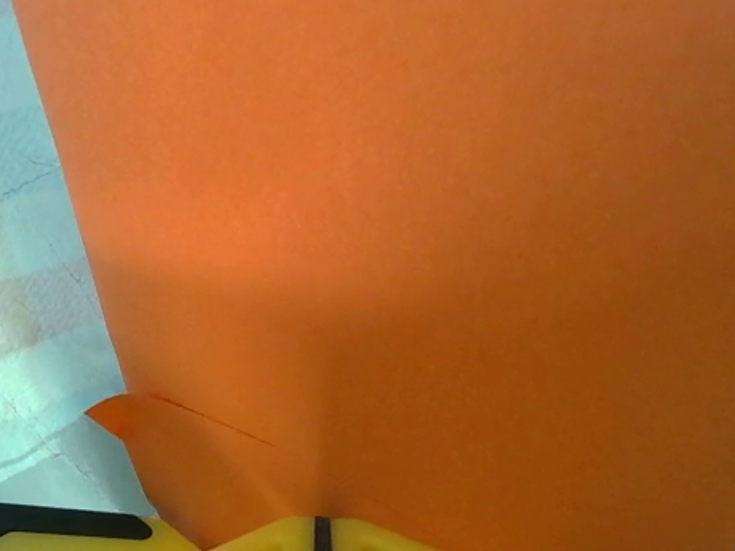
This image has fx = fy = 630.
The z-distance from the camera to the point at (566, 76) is 0.05 m.
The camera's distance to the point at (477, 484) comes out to 0.07 m.
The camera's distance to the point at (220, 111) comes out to 0.08 m.
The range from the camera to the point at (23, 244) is 0.15 m.
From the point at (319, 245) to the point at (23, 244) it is 0.11 m.
